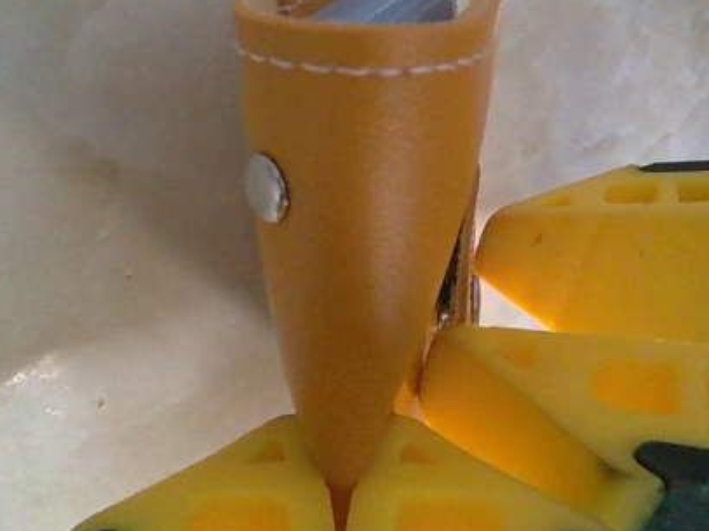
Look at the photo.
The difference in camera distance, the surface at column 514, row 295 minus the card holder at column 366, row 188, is 82 millimetres.
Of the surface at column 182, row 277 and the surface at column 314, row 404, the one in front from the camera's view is the surface at column 314, row 404.
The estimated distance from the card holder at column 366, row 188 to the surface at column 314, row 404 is 27 millimetres.
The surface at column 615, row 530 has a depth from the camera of 75 millimetres.
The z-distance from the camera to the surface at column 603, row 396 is 89 millimetres.
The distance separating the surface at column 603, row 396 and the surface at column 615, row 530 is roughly 19 millimetres.
